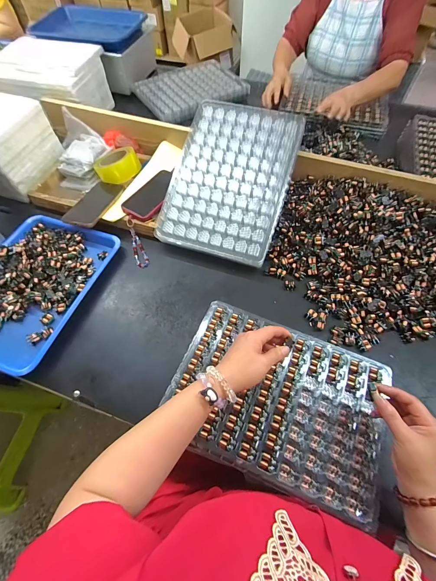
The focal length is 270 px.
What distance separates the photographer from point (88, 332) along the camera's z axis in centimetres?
53.0

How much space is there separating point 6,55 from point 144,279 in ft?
2.827

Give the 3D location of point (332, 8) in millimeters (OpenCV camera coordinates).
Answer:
(377, -931, 889)

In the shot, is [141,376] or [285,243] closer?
[141,376]

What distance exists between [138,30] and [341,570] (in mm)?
1352

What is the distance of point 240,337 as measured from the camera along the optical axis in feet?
1.191

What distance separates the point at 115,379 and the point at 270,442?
28.0 cm

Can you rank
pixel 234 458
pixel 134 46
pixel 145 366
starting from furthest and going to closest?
pixel 134 46 > pixel 145 366 > pixel 234 458

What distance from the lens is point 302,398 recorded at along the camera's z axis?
1.462ft

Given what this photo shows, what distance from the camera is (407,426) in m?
0.346

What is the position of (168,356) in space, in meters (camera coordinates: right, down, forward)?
(-0.093, 0.126, 0.509)

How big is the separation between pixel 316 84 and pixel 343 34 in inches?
5.84

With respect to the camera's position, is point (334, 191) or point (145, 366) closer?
point (145, 366)

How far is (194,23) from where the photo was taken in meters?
1.623

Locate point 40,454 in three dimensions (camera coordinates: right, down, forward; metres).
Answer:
(-0.668, 0.621, 1.018)

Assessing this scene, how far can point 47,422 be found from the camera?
104.3 cm

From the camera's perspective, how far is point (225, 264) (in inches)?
23.64

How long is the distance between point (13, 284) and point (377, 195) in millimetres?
795

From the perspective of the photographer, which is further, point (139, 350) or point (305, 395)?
point (139, 350)

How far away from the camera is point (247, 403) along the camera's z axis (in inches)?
17.16

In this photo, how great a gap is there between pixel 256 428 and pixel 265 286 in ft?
0.915

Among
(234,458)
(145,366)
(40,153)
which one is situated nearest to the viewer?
(234,458)

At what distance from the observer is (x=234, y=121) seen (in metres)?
0.614
